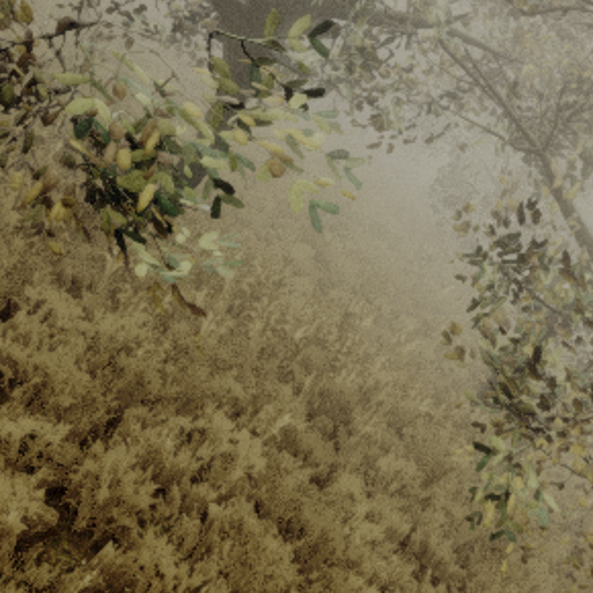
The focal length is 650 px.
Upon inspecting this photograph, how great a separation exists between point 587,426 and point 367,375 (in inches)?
134

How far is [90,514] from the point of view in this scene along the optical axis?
4.55m

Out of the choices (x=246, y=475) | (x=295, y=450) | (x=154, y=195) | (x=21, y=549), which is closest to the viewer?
(x=154, y=195)

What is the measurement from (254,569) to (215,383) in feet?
6.12

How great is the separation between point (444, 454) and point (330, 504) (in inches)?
95.5

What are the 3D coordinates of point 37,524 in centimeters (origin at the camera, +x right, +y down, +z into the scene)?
(-158, 142, 416)

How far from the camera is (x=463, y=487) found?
23.0 ft

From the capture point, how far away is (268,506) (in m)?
5.59

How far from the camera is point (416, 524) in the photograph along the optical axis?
6.64 metres

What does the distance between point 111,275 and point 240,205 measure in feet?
11.4

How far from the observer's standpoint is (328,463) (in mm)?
6409

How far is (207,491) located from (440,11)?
682 cm

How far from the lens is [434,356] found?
11.7m

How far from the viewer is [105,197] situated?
14.7 ft

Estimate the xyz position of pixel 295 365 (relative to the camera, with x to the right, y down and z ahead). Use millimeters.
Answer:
(19, 794, 7458)

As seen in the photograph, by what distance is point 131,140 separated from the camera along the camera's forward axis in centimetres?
433

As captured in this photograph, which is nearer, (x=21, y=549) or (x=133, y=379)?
(x=21, y=549)

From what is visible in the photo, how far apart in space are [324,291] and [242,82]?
172 inches

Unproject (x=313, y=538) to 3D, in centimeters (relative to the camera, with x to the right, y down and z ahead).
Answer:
(16, 195, 520)

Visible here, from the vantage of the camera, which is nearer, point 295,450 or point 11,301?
point 11,301

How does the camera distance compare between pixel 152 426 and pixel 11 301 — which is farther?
pixel 11 301

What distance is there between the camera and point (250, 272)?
8747 mm

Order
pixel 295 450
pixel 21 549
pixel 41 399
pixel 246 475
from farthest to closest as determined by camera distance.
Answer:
pixel 295 450 > pixel 246 475 > pixel 41 399 > pixel 21 549
